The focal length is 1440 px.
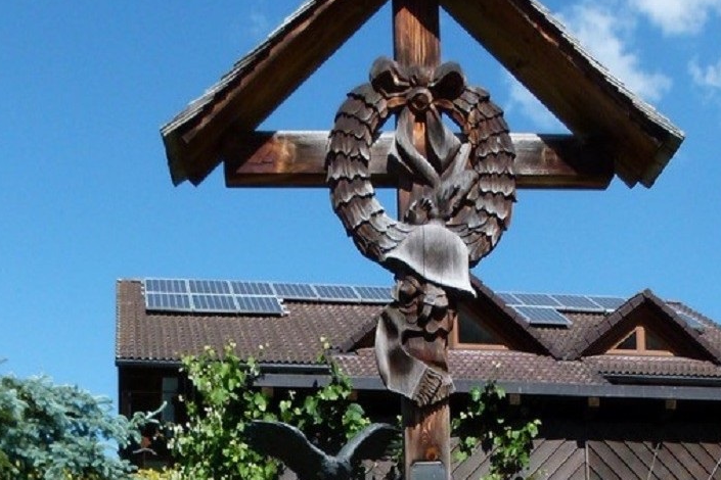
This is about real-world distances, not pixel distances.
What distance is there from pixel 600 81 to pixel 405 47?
0.85m

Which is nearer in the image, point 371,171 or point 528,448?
point 371,171

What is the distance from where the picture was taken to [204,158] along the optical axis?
20.4ft

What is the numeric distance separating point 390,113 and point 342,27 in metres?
0.58

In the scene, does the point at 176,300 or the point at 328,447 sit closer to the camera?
the point at 328,447

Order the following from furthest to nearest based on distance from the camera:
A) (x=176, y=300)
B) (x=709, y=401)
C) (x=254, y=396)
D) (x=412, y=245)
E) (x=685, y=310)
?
(x=685, y=310) → (x=176, y=300) → (x=709, y=401) → (x=254, y=396) → (x=412, y=245)

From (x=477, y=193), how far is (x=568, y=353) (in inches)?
515

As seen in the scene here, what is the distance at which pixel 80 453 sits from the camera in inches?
330

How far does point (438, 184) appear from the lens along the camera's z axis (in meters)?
5.87

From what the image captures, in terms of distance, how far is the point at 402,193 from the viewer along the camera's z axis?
598cm

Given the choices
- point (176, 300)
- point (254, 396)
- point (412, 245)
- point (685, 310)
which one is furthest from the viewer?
point (685, 310)

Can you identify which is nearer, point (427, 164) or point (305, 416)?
point (427, 164)

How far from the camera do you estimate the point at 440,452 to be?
5.61m

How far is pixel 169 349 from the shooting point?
57.6 ft

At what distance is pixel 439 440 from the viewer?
5.62 metres

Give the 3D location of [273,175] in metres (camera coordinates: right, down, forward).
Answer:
(-0.38, -0.28, 6.25)

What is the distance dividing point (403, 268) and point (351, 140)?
1.94 feet

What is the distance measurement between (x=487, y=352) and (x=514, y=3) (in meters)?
12.5

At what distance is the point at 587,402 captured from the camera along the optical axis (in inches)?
542

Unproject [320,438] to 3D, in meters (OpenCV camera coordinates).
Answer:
(-0.30, 1.51, 11.00)

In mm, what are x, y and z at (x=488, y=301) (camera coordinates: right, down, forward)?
(1651, 799, 18543)

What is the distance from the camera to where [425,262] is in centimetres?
569

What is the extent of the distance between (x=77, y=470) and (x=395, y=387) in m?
3.40
